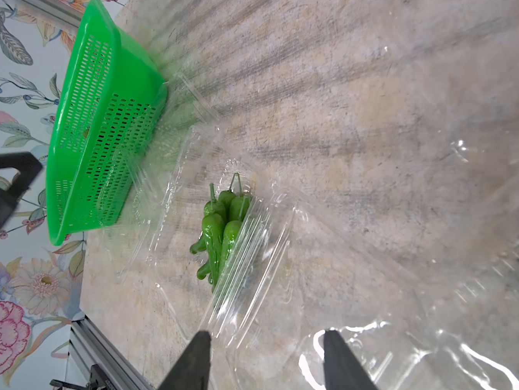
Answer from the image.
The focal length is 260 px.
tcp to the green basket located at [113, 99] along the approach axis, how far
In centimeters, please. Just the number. 31.8
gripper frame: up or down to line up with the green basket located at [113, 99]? up
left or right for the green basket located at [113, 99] left
